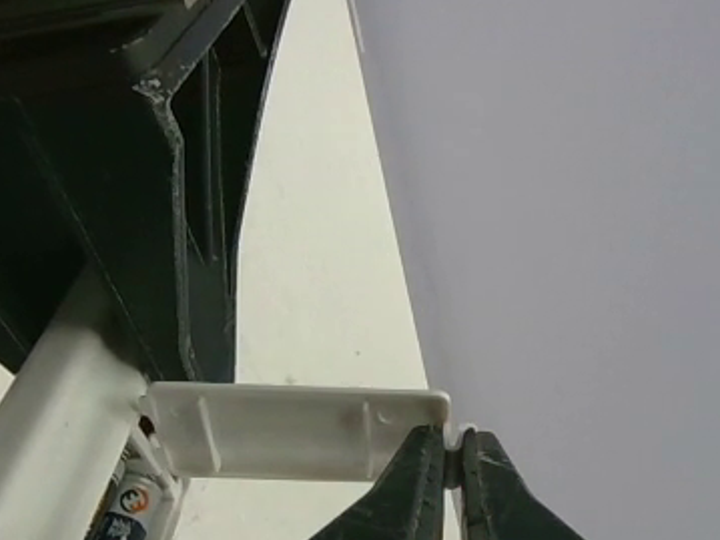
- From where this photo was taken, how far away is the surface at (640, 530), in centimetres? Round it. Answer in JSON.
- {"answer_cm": 71}
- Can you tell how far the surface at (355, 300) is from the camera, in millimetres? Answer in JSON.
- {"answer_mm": 659}
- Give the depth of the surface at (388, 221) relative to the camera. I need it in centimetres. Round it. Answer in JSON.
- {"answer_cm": 77}
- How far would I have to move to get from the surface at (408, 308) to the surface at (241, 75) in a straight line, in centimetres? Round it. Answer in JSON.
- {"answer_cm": 59}
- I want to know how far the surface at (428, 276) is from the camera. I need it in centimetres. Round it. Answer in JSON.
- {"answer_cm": 82}
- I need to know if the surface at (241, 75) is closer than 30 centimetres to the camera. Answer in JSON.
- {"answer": true}
